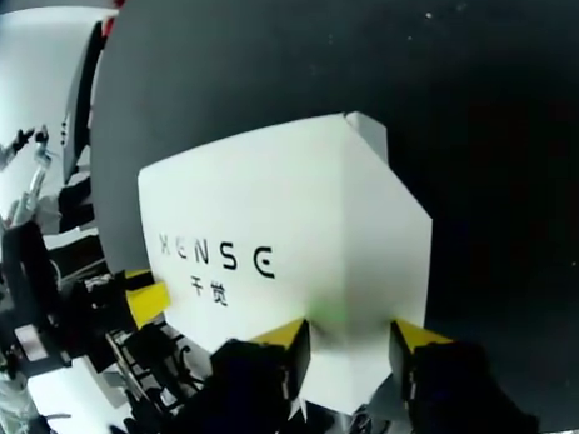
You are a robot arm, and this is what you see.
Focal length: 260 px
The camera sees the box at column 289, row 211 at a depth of 10.7 centimetres.
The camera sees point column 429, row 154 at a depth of 10.7 centimetres.
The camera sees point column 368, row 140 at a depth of 9.6 centimetres.
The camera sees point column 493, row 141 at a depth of 8.7 centimetres.
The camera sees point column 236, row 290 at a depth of 13.7 centimetres.
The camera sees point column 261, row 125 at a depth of 16.4 centimetres.
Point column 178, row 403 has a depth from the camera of 185.0 centimetres.
